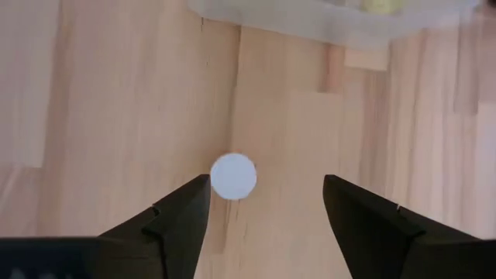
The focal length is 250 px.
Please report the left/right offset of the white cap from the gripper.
1.8 cm to the left.
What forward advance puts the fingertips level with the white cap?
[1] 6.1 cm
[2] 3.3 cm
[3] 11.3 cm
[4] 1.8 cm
2
